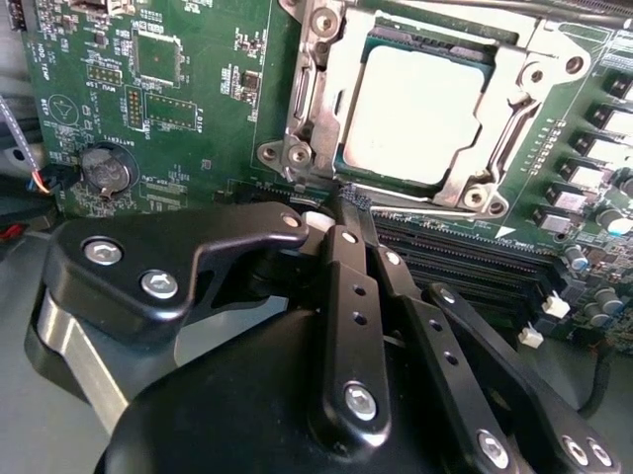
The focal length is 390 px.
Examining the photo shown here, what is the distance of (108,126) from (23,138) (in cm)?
2.9

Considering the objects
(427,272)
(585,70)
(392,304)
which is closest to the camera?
(392,304)

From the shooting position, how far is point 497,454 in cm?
6.4

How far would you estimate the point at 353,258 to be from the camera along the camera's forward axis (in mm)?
110

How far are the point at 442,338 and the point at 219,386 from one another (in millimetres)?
53

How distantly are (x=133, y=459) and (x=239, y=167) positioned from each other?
12.5 centimetres

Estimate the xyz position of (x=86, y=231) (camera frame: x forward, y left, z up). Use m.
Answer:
(0.075, 0.044, 0.001)

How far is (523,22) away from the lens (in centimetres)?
12.0

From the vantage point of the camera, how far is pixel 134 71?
5.65 inches

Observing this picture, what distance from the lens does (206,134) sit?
0.155 meters

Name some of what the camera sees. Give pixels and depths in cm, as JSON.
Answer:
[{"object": "motherboard", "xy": [189, 110], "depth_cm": 15.0}, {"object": "cpu cover", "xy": [318, 99], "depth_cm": 13.6}]

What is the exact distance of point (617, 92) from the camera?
12.7 centimetres

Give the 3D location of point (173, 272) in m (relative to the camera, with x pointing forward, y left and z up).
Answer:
(0.077, 0.028, -0.007)

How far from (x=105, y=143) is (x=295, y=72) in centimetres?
8.6

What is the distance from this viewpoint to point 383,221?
0.166 metres

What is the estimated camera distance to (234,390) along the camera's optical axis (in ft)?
0.210

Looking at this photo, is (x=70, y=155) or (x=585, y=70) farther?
(x=70, y=155)

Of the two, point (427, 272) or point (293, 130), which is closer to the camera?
point (293, 130)
